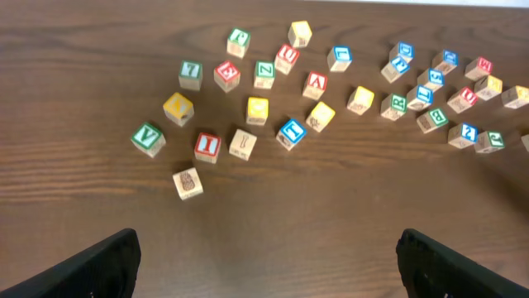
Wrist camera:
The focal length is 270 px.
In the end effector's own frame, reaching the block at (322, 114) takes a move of 0.087 meters right, 0.062 meters down and 0.325 meters forward.
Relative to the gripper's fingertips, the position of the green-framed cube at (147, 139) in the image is higher.
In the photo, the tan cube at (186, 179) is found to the left of the gripper.
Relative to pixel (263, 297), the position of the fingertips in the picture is higher.
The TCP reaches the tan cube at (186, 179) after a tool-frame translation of 0.103 meters left, 0.114 meters down and 0.222 meters forward.
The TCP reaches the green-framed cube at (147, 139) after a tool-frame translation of 0.157 meters left, 0.071 meters down and 0.251 meters forward.
